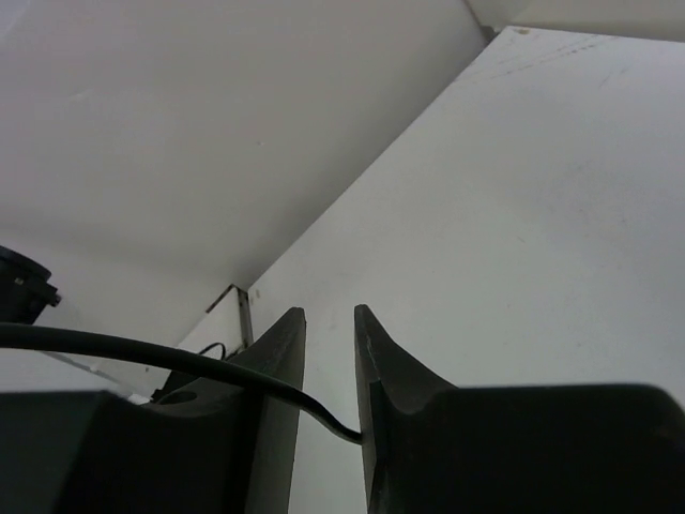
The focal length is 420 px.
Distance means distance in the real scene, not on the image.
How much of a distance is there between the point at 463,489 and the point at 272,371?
65 millimetres

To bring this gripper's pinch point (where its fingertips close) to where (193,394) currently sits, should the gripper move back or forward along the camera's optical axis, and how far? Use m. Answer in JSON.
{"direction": "back", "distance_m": 0.074}

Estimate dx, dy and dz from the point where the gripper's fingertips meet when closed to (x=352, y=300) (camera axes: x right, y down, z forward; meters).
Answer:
(0.017, 0.039, 0.467)

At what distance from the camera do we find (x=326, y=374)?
568 mm

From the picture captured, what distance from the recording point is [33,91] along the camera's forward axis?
2.166ft

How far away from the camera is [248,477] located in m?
0.074

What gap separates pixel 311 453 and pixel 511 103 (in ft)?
1.799

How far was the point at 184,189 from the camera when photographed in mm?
808

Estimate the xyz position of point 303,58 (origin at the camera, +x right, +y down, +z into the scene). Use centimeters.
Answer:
(-7.4, -36.4, 76.0)

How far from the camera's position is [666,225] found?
1.193 feet

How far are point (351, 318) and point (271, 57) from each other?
1.592 ft

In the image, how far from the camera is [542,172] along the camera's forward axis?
1.628 ft

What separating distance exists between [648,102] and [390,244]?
1.135ft

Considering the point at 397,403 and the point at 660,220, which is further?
the point at 660,220

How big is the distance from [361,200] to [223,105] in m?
0.302

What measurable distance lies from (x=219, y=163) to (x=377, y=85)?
341mm

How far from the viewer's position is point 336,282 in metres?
0.671

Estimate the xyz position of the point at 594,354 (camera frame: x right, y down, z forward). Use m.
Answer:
(0.207, 0.079, 0.347)

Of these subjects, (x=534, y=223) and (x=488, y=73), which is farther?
(x=488, y=73)

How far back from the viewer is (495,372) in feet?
1.314

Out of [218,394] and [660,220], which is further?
[660,220]

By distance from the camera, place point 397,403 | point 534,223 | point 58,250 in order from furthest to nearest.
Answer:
point 58,250 → point 534,223 → point 397,403

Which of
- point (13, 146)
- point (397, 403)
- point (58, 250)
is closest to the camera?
point (397, 403)

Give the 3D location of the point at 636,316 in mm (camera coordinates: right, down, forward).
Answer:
(237, 46, 340)

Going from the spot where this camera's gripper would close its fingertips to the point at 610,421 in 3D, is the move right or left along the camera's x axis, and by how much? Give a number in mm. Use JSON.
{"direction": "right", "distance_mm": 25}

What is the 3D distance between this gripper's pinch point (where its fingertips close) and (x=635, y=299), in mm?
318

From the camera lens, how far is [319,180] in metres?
0.884
